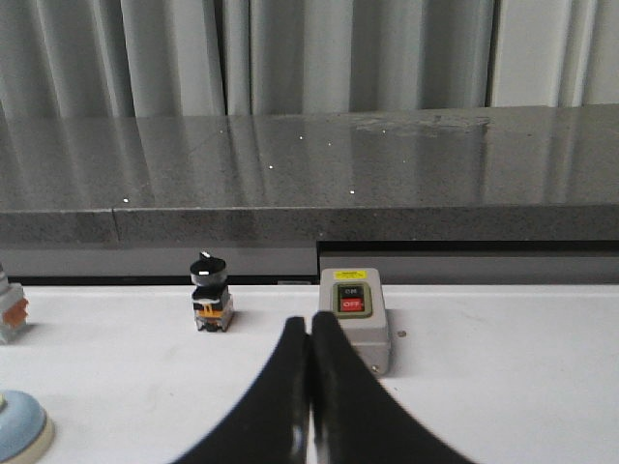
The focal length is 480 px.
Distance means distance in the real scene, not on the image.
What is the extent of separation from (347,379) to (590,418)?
0.35m

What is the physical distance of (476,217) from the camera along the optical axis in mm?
487

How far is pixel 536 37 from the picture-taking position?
990 millimetres

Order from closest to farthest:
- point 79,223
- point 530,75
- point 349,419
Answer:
point 349,419 → point 79,223 → point 530,75

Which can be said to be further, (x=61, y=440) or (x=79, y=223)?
(x=79, y=223)

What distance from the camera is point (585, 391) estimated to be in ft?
1.22

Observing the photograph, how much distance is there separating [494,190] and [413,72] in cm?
60.8

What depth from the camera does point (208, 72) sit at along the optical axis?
3.492ft

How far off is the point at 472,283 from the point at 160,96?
87.2 cm

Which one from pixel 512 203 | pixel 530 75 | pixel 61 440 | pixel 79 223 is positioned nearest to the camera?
pixel 61 440

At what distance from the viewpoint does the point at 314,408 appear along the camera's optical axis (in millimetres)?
93

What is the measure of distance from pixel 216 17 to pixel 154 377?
0.87 metres

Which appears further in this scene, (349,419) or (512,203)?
(512,203)

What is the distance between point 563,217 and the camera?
18.87 inches

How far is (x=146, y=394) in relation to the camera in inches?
15.35

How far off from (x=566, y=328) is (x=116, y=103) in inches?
40.64

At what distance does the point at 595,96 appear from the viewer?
1.02 m

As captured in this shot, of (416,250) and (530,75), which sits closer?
(416,250)

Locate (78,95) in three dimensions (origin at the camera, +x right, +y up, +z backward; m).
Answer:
(-0.545, 0.301, -1.149)

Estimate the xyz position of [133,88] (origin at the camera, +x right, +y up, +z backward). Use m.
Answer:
(-0.396, 0.304, -1.100)

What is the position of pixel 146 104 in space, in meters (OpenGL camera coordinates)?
(-0.374, 0.271, -1.121)

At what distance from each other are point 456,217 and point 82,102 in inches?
39.59

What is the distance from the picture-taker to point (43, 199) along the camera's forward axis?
56.7cm
